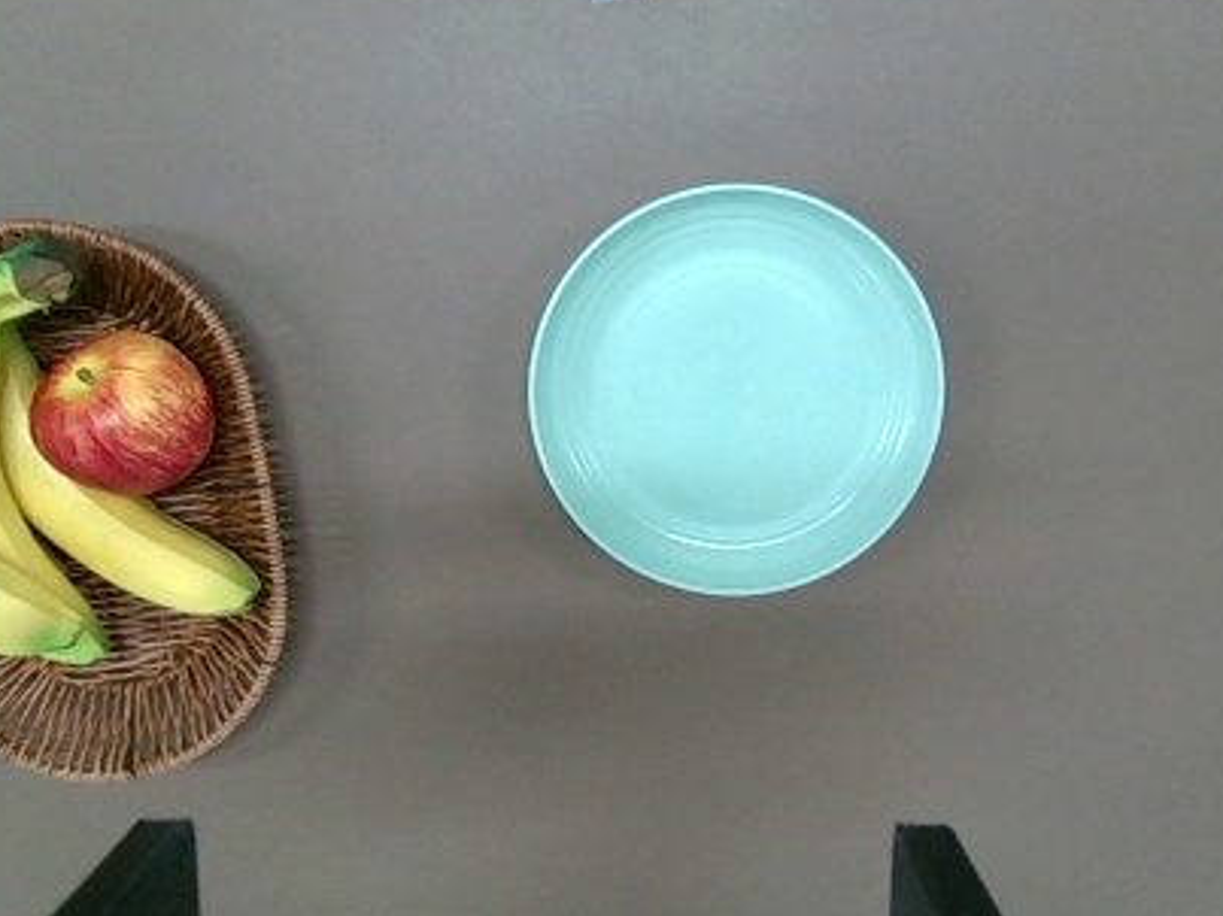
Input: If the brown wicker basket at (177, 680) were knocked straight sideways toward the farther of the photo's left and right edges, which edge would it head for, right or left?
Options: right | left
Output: right
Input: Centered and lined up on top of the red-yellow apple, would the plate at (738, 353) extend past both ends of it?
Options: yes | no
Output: yes
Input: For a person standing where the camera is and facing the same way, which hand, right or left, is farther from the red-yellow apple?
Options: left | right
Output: right
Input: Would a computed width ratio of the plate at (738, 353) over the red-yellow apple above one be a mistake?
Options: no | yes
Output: no
